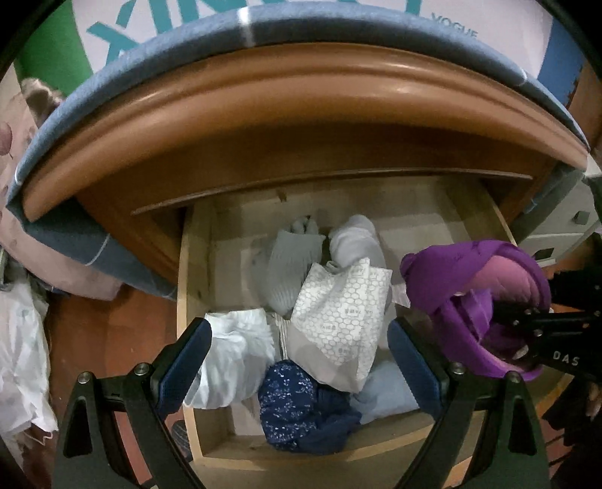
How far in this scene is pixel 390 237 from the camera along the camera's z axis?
30.8cm

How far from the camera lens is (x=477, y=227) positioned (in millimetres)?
285

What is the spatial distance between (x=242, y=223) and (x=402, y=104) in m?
0.279

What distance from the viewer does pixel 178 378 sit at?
0.074 meters

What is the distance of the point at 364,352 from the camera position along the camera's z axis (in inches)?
6.81

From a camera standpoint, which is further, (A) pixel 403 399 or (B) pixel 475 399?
(A) pixel 403 399

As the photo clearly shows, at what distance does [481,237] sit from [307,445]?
0.355 metres

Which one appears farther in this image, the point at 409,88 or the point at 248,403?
the point at 248,403

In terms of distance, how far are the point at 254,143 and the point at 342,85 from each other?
0.212ft

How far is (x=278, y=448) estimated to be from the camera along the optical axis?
153mm

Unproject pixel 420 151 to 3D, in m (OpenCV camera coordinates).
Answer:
(0.080, -0.071, 0.130)

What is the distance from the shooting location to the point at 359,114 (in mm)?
68

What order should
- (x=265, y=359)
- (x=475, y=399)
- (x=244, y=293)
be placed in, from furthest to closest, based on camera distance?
1. (x=244, y=293)
2. (x=265, y=359)
3. (x=475, y=399)

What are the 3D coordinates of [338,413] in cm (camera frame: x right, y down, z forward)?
(3.3, 13.5, 16.8)

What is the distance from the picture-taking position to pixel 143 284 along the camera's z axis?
22.6 centimetres

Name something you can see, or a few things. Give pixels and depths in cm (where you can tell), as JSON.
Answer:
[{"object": "pale wooden drawer", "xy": [196, 271], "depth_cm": 23.0}, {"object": "bra", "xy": [477, 293], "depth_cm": 14.3}, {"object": "blue-edged cushion", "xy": [263, 34]}, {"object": "white patterned bag", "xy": [338, 320], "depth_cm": 17.3}]

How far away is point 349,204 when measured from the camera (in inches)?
12.96

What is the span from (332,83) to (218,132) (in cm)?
4.2
